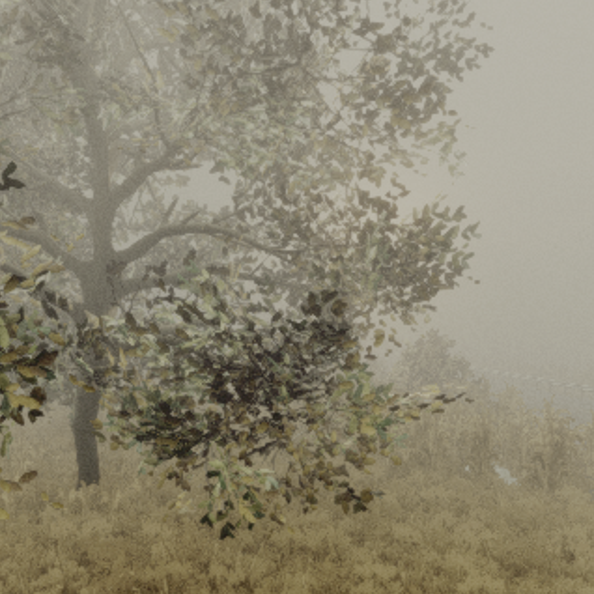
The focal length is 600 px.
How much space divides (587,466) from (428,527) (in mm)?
7150

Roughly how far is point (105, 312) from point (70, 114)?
369cm

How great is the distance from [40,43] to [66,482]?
7.90m

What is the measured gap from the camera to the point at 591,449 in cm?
1446

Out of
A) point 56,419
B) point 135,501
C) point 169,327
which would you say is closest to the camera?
point 135,501

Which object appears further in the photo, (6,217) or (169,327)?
(169,327)

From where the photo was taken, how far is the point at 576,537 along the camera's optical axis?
914 cm

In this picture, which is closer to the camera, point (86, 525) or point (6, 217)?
point (86, 525)

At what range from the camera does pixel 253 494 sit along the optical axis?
6.29 meters

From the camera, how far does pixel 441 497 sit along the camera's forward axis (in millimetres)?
10881

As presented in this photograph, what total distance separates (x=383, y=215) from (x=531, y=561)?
540 centimetres

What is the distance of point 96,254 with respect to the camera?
37.3ft

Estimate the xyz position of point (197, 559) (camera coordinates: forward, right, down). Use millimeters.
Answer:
(7854, -1398, 3693)

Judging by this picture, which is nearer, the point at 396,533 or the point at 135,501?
the point at 396,533

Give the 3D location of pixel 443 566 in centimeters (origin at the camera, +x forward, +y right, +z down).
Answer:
(747, 199, 366)

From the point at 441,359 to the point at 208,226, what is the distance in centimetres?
1596

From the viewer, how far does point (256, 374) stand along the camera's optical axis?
25.3 feet

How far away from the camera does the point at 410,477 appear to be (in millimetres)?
12320

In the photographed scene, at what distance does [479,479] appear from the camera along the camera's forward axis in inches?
501

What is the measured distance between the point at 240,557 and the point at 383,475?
5682 millimetres

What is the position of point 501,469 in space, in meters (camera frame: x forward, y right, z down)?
(16.30, 5.88, 5.02)

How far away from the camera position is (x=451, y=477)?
12.2m

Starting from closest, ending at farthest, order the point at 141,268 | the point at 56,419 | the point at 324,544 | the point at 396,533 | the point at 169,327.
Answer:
the point at 324,544
the point at 396,533
the point at 169,327
the point at 141,268
the point at 56,419
